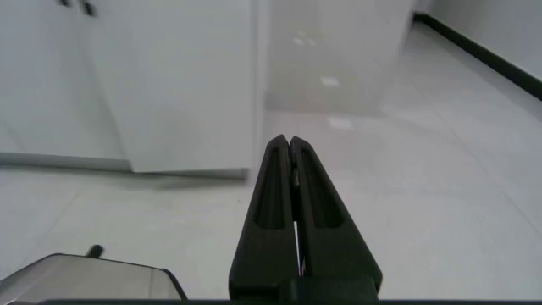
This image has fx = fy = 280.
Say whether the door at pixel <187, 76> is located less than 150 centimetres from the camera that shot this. Yes.
